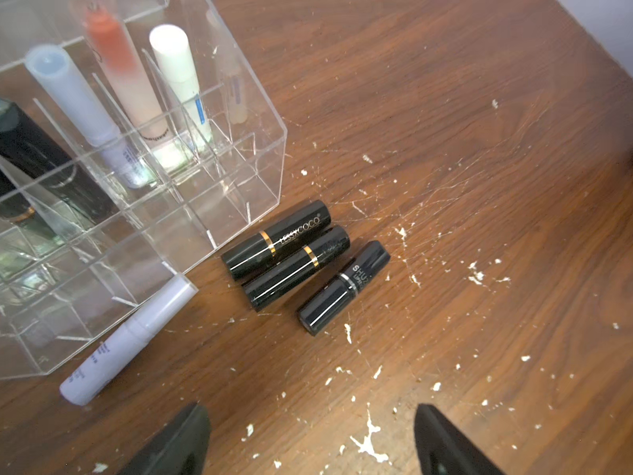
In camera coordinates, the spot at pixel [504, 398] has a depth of 19 centimeters.
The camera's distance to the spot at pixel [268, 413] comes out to 16 centimeters.
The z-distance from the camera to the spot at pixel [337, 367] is 18 centimeters.
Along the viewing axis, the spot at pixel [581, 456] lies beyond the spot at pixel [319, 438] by 3 centimeters.
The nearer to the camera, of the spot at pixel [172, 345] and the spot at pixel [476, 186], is the spot at pixel [172, 345].
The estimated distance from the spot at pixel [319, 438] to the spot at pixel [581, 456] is 20 centimeters.
